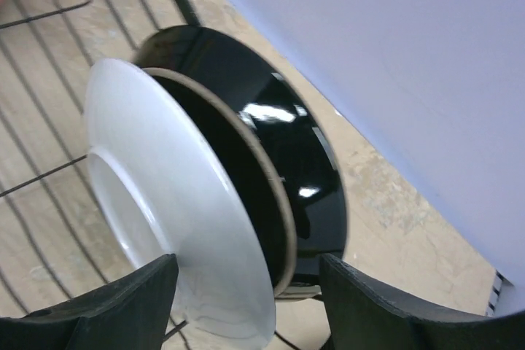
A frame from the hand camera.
**Getting the cream plate seen at (173, 208) to the dish rack seen at (16, 202) means moving it which way on screen, right or left?**
left

**Quick one: is the cream plate seen at (173, 208) farther from the lens than the dish rack seen at (16, 202), or closer?**
closer

